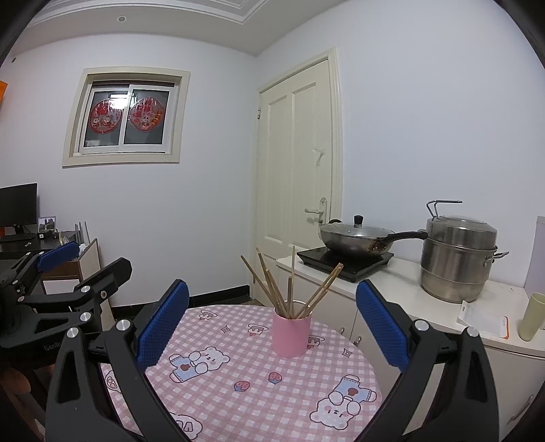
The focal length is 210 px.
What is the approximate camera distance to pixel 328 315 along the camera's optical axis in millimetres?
630

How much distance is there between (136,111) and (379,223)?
1.959 metres

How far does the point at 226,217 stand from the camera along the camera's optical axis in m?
1.840

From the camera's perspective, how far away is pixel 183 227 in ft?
5.351

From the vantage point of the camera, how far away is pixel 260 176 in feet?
5.922

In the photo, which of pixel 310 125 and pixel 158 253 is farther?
pixel 158 253

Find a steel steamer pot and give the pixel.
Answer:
[460, 258]

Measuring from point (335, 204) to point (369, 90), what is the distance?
70.2 cm

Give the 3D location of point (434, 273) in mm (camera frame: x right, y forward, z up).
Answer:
(486, 473, -153)

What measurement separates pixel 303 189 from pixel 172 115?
1287 millimetres

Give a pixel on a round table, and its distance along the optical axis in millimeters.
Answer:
(245, 391), 284 millimeters

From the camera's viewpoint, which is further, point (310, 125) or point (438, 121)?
point (310, 125)

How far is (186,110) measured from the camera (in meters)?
1.499

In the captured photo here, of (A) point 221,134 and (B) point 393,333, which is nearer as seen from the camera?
(B) point 393,333

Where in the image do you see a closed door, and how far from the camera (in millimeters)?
(300,184), 1423 millimeters

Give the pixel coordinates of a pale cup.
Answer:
(531, 316)

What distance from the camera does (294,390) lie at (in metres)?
0.289

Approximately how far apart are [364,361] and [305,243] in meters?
1.075

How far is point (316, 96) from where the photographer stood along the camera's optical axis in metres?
1.217

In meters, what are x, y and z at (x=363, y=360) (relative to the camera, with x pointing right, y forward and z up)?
(0.200, 0.350, -0.301)

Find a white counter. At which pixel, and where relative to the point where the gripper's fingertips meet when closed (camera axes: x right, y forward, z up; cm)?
(409, 292), offset (42.6, 39.5, -18.3)

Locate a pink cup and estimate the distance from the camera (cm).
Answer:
[291,335], 37.5 cm

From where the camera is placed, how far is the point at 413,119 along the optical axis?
0.745m
